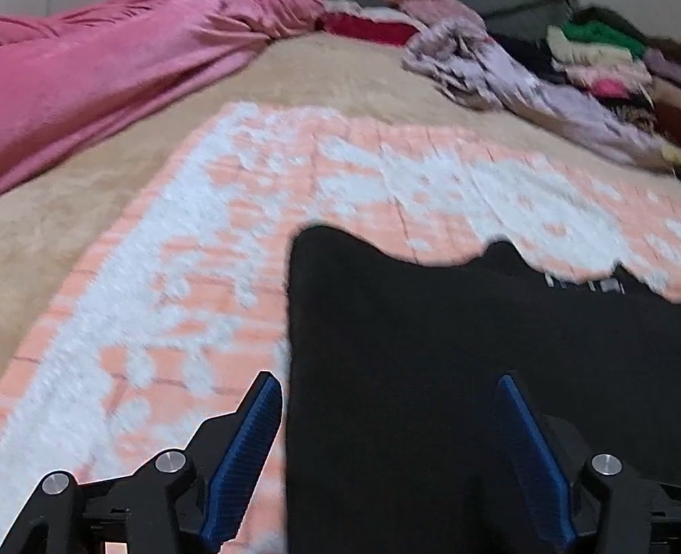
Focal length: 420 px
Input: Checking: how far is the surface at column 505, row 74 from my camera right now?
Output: Looks like 0.80 metres.
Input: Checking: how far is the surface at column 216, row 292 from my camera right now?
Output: Looks like 0.25 metres.
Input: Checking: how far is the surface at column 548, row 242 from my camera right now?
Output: Looks like 0.36 metres.
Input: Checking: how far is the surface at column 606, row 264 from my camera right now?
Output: Looks like 0.35 metres.
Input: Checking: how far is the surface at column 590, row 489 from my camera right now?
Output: Looks like 0.06 metres.
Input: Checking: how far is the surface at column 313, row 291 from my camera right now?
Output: Looks like 0.21 metres.
